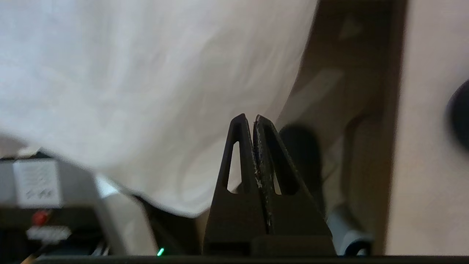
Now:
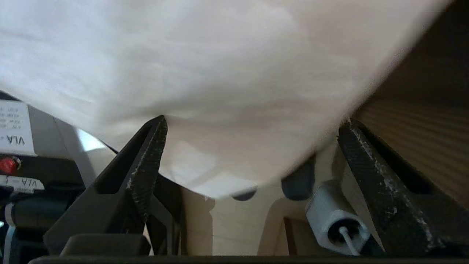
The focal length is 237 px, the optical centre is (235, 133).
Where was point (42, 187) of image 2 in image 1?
[66, 238]
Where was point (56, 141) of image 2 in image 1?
[78, 191]
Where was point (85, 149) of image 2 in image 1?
[103, 195]
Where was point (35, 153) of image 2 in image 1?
[60, 204]
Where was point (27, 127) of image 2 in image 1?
[55, 181]
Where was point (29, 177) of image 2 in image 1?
[56, 228]
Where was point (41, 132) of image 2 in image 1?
[66, 185]
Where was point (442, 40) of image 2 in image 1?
hidden
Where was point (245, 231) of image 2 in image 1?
out of view
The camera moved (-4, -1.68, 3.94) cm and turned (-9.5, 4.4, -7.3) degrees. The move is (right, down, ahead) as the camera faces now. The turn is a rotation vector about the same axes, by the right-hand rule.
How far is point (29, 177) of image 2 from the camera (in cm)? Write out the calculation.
In image 1: (56, 228)
Lens distortion: small
Corrected for the turn = (56, 228) rotated by (9.5, -4.4, 7.3) degrees = (26, 165)
Shift in y = 165 - 177 = -12 px
Pixels from centre = 165 - 133 = 32 px
Depth = (focal length · move down - pixels from centre · move ahead) / shift = (237 · (-1.68) - 32 · 3.94) / (-12) = (-398.16 - 126.08) / (-12) = -524.24 / (-12) = 43.7 cm
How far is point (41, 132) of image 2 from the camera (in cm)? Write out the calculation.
In image 1: (66, 185)
Lens distortion: small
Corrected for the turn = (66, 185) rotated by (9.5, -4.4, 7.3) degrees = (37, 123)
Shift in y = 123 - 132 = -9 px, too small to triangulate
Depth ≈ 40.4 cm
